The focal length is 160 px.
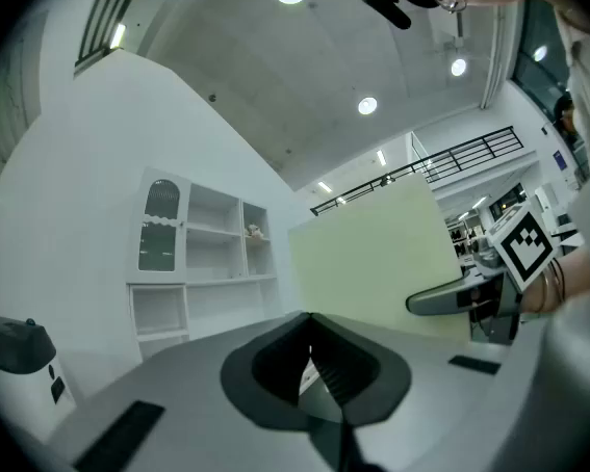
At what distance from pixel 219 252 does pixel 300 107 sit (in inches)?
174.13

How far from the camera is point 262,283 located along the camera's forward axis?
1.323m

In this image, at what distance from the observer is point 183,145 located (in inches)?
45.15

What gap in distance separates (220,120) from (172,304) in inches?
79.69

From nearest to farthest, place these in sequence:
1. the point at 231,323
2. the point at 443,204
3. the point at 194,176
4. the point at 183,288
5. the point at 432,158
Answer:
the point at 183,288 < the point at 231,323 < the point at 194,176 < the point at 432,158 < the point at 443,204

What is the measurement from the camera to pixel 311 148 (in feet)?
15.854

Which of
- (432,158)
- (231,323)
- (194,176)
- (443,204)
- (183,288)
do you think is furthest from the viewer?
(443,204)

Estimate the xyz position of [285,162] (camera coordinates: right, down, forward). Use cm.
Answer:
(-35.7, -262.7, 531.9)

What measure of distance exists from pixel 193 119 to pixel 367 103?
13.407ft

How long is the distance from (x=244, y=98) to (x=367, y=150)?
168.79 inches

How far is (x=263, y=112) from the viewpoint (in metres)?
3.605

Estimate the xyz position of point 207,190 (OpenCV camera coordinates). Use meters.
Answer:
(-0.609, -0.312, 1.003)

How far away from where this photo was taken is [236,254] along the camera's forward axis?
3.620 ft

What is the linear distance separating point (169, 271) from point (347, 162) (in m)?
6.173

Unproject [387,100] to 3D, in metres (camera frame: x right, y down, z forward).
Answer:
(2.503, -3.808, 3.108)

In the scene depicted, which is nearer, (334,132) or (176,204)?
(176,204)

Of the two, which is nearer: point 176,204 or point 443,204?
point 176,204

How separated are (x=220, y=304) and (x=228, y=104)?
459.7 centimetres

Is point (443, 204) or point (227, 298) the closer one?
point (227, 298)

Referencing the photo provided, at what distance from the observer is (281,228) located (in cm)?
189.0

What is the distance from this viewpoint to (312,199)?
6.363 m

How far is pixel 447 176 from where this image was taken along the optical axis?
307.8 cm

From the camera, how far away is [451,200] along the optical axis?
3.667 meters
